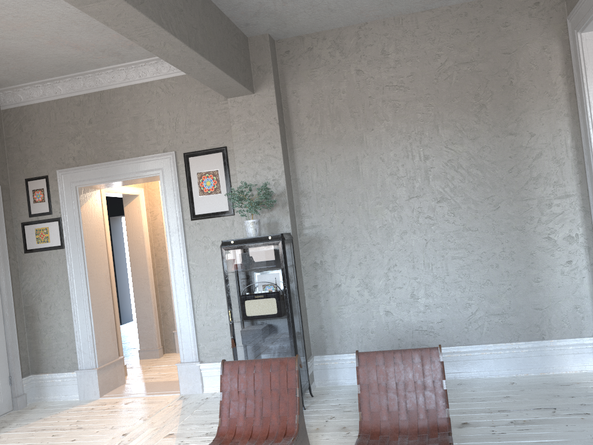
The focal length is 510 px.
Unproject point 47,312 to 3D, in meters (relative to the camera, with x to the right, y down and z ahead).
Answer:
(-2.88, 0.95, 5.44)

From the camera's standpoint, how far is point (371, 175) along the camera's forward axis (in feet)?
15.5

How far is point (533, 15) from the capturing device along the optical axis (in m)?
4.42

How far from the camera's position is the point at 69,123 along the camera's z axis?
536 cm

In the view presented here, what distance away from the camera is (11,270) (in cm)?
540

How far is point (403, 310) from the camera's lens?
4670 mm

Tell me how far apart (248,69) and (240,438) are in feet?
10.2

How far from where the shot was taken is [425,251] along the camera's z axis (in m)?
4.62

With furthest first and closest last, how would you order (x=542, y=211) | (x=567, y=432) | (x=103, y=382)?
(x=103, y=382), (x=542, y=211), (x=567, y=432)

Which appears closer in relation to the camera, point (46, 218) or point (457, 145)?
point (457, 145)

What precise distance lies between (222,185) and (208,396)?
6.68 ft

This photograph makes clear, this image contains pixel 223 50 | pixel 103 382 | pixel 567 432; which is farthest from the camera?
pixel 103 382

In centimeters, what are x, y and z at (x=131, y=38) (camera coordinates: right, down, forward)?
(-116, -114, 318)

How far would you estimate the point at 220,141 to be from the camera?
16.4 feet

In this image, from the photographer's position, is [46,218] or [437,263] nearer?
[437,263]

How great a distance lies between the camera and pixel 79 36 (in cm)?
429

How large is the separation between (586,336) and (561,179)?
1.35m

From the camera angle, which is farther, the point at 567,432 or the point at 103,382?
the point at 103,382

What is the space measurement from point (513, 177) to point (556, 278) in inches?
37.0

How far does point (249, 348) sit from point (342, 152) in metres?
1.95

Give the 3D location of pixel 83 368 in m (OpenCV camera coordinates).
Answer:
(-2.45, 1.52, 5.33)

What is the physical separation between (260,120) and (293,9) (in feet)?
3.30

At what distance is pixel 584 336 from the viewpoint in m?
4.36
